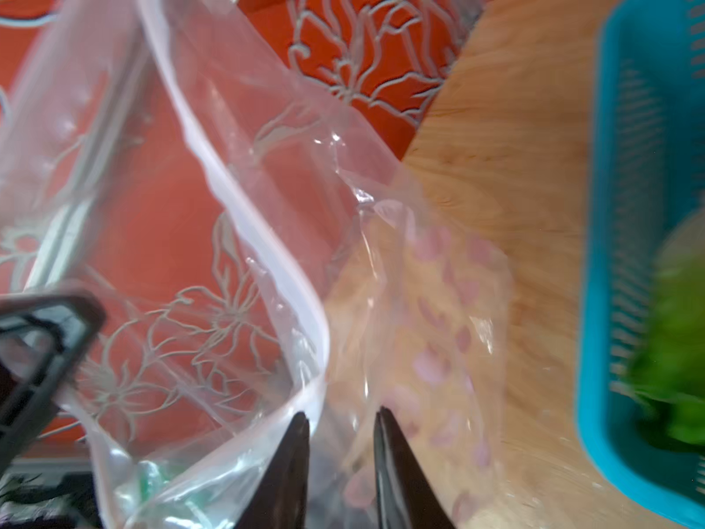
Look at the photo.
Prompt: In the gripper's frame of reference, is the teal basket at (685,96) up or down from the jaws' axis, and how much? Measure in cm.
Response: up by 9.0 centimetres

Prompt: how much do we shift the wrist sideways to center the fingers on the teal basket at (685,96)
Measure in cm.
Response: right by 30.8 centimetres

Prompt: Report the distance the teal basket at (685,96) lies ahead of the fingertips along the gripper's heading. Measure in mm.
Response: 240 millimetres

